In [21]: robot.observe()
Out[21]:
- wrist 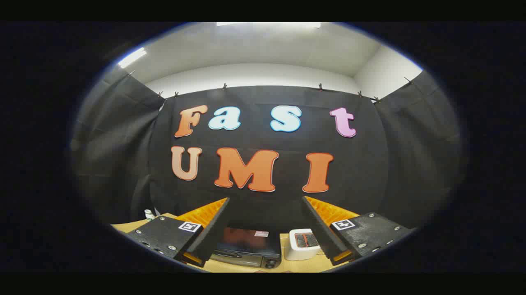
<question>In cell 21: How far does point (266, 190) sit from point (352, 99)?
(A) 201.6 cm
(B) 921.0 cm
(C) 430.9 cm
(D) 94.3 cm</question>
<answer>D</answer>
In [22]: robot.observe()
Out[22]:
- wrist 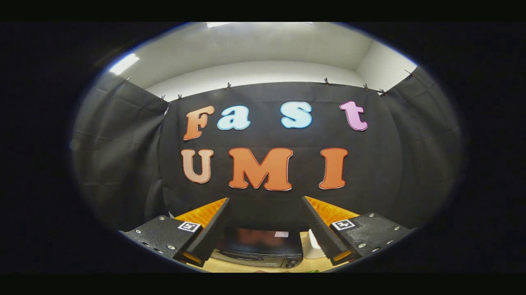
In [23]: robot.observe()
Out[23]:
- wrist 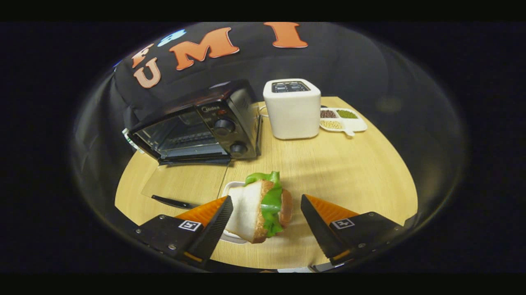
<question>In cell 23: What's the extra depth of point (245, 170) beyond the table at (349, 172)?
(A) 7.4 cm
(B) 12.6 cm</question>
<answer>A</answer>
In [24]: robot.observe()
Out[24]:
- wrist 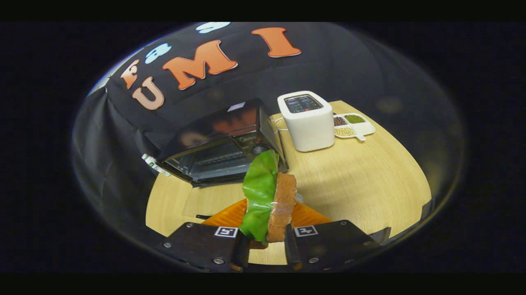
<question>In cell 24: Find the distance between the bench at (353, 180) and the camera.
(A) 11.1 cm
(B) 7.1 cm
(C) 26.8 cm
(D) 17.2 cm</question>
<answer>C</answer>
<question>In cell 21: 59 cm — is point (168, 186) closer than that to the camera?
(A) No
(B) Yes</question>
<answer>A</answer>
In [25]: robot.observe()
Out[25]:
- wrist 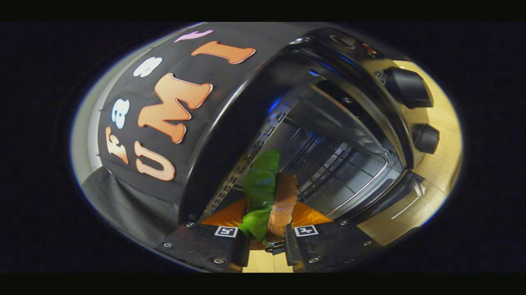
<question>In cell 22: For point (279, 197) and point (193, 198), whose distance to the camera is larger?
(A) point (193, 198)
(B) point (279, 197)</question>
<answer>A</answer>
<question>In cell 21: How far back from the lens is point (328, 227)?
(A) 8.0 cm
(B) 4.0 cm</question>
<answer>A</answer>
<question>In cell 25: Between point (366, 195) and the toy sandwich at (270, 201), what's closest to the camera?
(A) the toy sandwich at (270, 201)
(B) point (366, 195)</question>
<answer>A</answer>
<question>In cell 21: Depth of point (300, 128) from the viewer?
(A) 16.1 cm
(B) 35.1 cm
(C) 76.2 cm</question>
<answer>C</answer>
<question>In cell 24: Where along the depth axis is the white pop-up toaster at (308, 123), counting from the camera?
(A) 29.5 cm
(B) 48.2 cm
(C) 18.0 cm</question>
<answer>A</answer>
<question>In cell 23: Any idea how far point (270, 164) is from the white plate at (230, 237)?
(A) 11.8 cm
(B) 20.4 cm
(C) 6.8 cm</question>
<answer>B</answer>
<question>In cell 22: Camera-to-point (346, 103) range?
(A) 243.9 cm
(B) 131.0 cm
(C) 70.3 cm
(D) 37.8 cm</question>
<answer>C</answer>
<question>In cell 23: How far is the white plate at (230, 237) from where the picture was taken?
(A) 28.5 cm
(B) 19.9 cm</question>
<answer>B</answer>
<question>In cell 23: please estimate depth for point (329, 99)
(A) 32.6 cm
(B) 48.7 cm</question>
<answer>B</answer>
